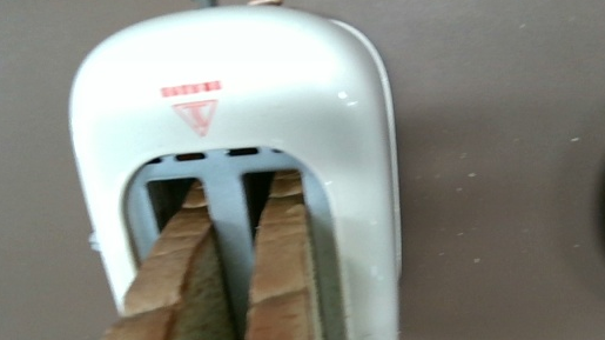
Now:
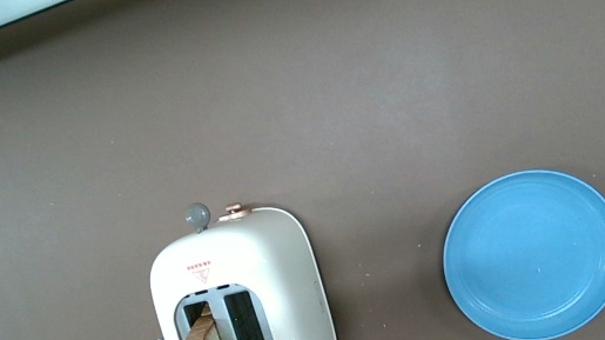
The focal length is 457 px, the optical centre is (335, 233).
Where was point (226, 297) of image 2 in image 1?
[245, 176]
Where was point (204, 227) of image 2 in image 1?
[213, 1]
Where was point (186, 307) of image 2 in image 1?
[151, 185]
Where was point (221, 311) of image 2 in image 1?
[231, 205]
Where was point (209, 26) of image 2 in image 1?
out of view
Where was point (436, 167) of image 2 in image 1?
out of view
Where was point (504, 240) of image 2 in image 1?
out of view
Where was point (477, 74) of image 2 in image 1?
out of view
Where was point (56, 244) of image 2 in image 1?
out of view
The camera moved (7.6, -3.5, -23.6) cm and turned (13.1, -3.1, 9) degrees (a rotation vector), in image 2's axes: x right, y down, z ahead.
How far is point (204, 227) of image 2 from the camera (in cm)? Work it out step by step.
In image 1: (213, 1)
Lens distortion: small
Corrected for the turn = (213, 1) rotated by (-13.1, 3.1, -9) degrees = (224, 140)
Shift in y = 140 - 227 = -87 px
Pixels from centre = 140 - 233 = -93 px
Depth = (focal length * move down - pixels from centre * move ahead) / shift = (457 * (-3.5) - (-93) * (-23.6)) / (-87) = (-1599.5 - 2194.8) / (-87) = -3794.3 / (-87) = 43.6 cm
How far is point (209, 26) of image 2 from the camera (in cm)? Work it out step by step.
In image 1: out of view, so can't triangulate
Depth by eye: about 53.6 cm
